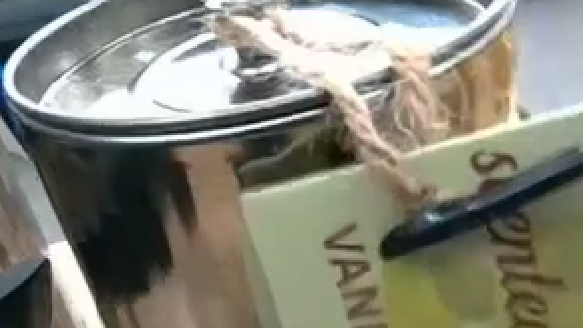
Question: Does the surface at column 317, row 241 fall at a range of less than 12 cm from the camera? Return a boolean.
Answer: true

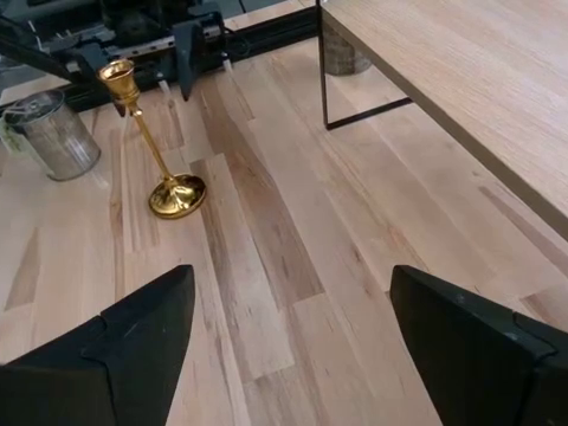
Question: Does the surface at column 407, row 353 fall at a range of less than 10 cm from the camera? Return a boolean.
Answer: false

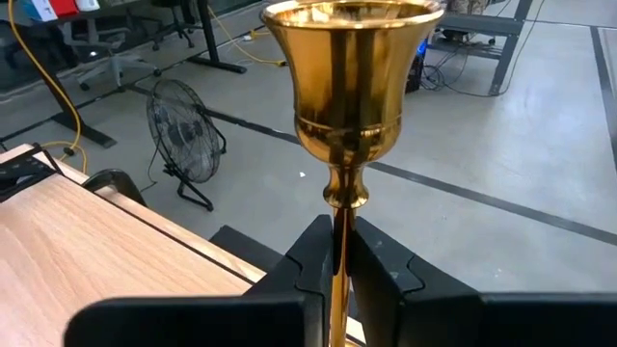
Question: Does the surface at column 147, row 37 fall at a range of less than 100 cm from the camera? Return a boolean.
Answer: false

